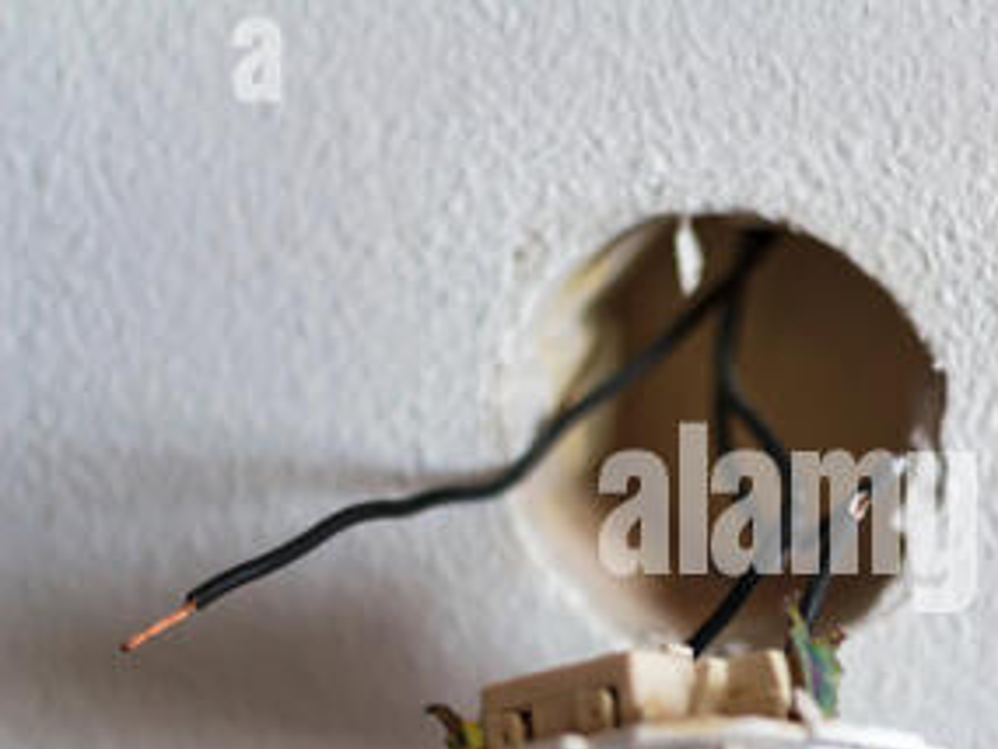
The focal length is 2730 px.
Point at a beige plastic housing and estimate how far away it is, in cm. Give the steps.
Position in the image: (632, 694)
Edge pixels: (484, 712), (789, 677)
Span in the image = √((789 − 484)² + (712 − 677)²) = 307 px
Actual span ≈ 3.9 cm
Depth = focal length × actual span / span in the image = 2730 × 3.9 / 307 = 34.7 cm
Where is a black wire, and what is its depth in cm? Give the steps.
Position in the image: (509, 470)
Edge pixels: (194, 603), (768, 246)
Span in the image = √((768 − 194)² + (603 − 246)²) = 676 px
Actual span ≈ 10.8 cm
Depth = focal length × actual span / span in the image = 2730 × 10.8 / 676 = 43.6 cm
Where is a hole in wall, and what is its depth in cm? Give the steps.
Position in the image: (782, 369)
Edge pixels: (551, 558), (863, 271)
Span in the image = √((863 − 551)² + (558 − 271)²) = 424 px
Actual span ≈ 7.1 cm
Depth = focal length × actual span / span in the image = 2730 × 7.1 / 424 = 45.7 cm
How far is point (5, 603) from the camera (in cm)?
40.7
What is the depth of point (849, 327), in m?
0.460
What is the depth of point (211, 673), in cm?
41.0
